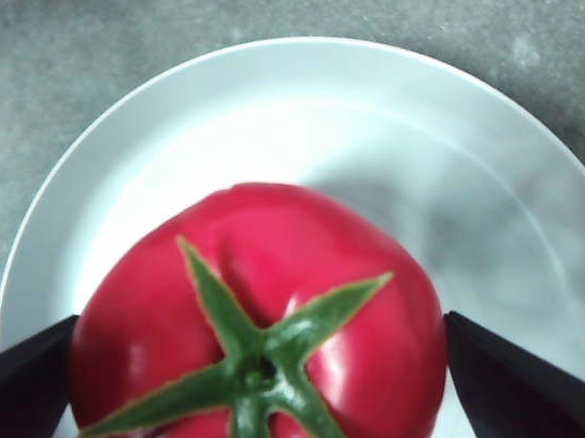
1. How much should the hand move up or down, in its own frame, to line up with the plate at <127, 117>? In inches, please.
Shift 1.7 inches up.
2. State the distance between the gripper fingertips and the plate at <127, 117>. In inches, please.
I'd put it at 3.2 inches.
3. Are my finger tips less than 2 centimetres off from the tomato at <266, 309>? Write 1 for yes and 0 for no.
0
